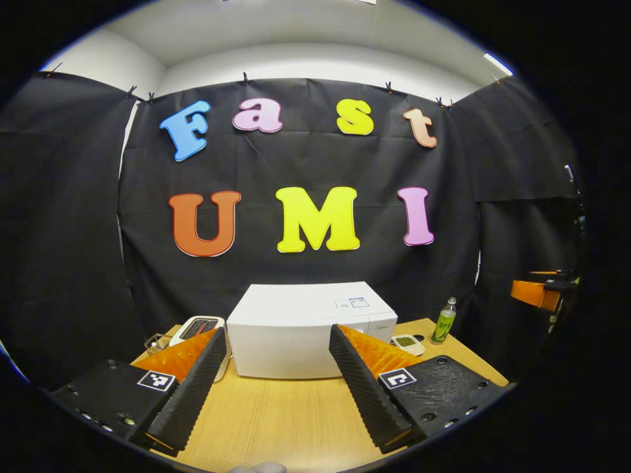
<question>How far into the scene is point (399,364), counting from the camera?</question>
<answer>8.5 cm</answer>
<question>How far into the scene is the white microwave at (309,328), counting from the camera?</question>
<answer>42.3 cm</answer>
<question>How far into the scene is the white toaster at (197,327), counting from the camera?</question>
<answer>48.0 cm</answer>
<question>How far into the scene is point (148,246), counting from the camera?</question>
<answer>69.4 cm</answer>
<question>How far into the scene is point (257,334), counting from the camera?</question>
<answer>41.7 cm</answer>
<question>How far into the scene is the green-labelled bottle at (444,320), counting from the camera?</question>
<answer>56.7 cm</answer>
